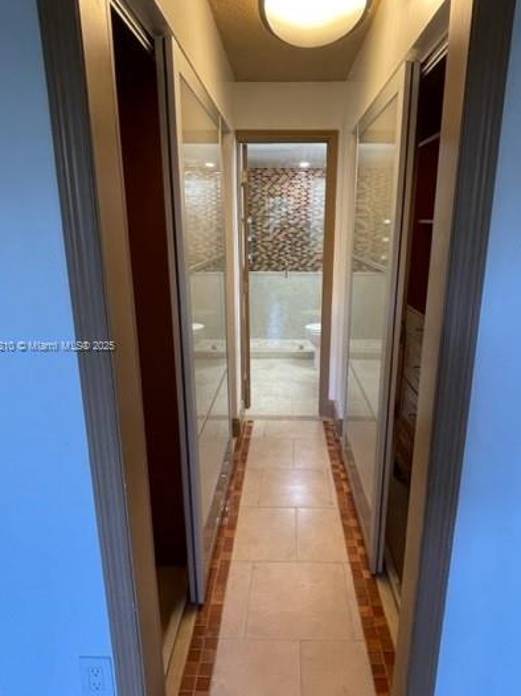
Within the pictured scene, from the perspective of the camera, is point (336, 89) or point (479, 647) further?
point (336, 89)

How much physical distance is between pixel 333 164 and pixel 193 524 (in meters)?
2.49

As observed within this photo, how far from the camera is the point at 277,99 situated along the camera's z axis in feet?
9.79

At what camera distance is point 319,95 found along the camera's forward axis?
117 inches

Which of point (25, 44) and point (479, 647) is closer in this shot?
point (25, 44)

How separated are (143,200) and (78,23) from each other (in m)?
0.85

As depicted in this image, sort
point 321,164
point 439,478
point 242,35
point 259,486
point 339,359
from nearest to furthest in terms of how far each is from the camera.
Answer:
1. point 439,478
2. point 242,35
3. point 259,486
4. point 339,359
5. point 321,164

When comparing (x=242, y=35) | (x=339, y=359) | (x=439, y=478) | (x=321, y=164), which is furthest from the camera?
(x=321, y=164)

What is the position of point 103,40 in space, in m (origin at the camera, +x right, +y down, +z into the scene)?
(-0.29, -0.57, 0.84)

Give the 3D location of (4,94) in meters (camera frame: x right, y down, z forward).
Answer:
(-0.45, -0.44, 0.81)

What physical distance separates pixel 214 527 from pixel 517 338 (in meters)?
1.69

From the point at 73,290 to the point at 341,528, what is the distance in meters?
1.90

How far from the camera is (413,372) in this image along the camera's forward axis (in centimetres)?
240

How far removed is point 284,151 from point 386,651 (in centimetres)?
438

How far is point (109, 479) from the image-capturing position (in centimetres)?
97

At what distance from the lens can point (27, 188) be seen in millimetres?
840

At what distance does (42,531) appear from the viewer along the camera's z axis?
1025 mm

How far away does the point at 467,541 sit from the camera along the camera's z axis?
40.4 inches

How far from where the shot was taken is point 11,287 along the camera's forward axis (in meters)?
0.89

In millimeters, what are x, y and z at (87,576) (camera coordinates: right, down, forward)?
(-396, 525, 1052)

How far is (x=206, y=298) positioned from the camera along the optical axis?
1.91 meters

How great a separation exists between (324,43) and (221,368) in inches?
58.7

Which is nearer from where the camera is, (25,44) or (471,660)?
(25,44)
